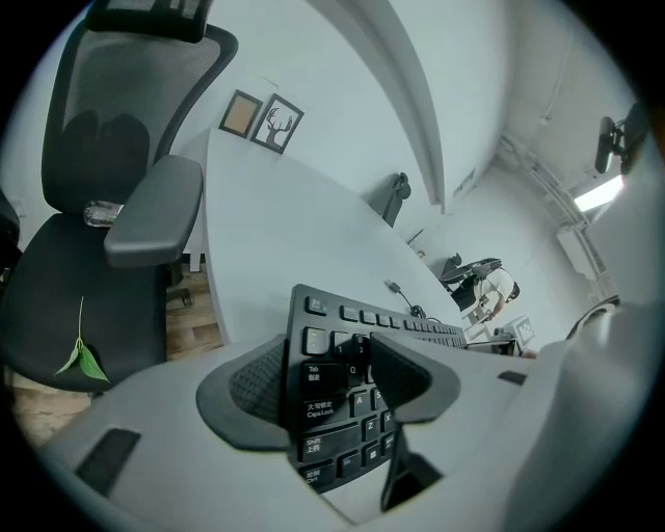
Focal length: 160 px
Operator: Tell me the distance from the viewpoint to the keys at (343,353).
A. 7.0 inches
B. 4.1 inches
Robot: B.
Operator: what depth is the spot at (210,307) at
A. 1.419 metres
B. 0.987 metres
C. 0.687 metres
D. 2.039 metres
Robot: C.
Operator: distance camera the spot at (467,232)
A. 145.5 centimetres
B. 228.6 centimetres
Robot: B.
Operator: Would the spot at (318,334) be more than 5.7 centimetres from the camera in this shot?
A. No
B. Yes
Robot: B.
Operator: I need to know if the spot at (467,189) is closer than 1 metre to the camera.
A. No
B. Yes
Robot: A.
